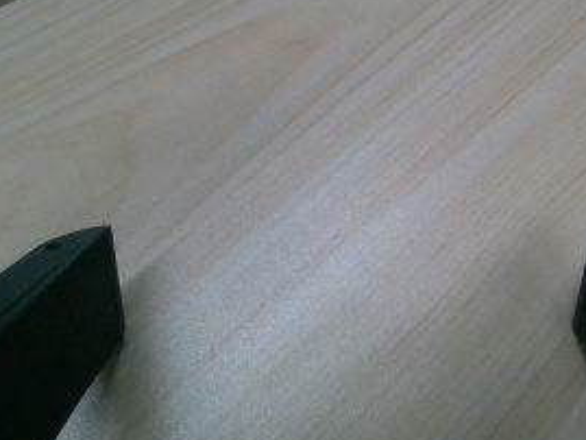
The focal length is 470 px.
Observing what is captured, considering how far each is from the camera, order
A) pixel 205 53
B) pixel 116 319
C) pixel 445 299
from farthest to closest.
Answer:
1. pixel 205 53
2. pixel 445 299
3. pixel 116 319

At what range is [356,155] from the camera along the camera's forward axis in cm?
13.7

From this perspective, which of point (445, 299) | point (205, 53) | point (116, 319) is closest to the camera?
point (116, 319)

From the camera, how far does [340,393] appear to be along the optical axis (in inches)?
4.19

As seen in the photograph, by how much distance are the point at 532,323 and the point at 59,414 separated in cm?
10.2

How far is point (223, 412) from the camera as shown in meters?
0.10

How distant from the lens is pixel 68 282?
74 millimetres

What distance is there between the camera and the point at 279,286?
119 mm

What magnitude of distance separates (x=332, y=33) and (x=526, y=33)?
0.07 metres

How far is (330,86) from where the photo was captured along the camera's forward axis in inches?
5.87

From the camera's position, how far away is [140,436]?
103 mm

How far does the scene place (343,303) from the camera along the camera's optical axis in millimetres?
116

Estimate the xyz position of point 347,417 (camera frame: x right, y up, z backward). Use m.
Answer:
(0.012, -0.043, -0.104)

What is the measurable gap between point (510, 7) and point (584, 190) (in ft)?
0.25

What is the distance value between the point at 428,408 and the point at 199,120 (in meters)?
0.10

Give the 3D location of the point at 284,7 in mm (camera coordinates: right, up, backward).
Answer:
(-3, 76, -166)

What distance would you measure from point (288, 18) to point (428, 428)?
5.30 inches

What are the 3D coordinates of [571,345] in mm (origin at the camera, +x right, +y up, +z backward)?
(66, -29, -110)

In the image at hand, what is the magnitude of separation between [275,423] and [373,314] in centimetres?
3.4

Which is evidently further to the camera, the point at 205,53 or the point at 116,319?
the point at 205,53

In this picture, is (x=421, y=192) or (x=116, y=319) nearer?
(x=116, y=319)

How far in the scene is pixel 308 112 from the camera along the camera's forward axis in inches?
5.67
